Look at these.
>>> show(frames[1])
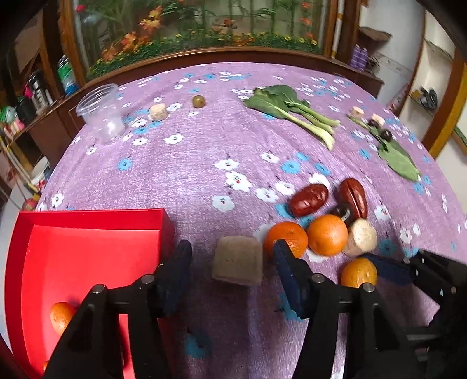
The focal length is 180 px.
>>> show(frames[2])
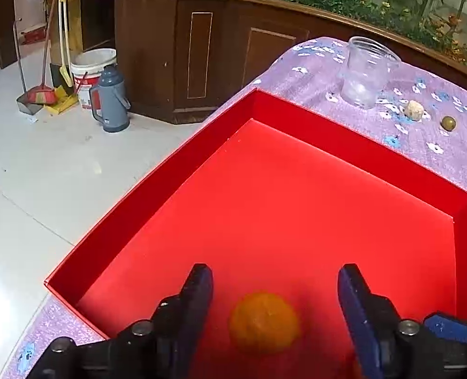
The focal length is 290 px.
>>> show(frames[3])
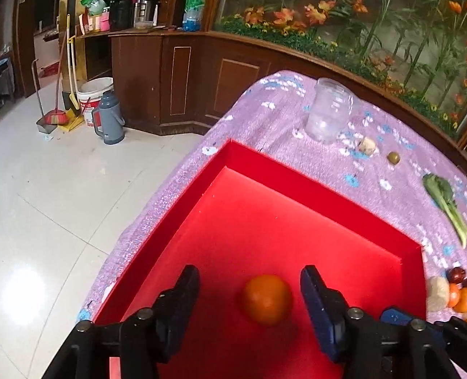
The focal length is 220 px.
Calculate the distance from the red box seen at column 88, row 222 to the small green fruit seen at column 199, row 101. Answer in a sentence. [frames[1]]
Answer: The vector from the red box seen at column 88, row 222 to the small green fruit seen at column 199, row 101 has a length of 0.249 meters.
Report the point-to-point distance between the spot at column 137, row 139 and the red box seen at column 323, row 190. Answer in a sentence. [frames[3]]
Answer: As the crow flies, the spot at column 137, row 139 to the red box seen at column 323, row 190 is 1.500 meters.
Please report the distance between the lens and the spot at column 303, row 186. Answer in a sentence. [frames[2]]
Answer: Measured from the camera, the spot at column 303, row 186 is 0.227 meters away.
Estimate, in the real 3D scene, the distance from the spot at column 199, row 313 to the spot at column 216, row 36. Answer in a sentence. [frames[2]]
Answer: The distance from the spot at column 199, row 313 to the spot at column 216, row 36 is 1.480 meters.
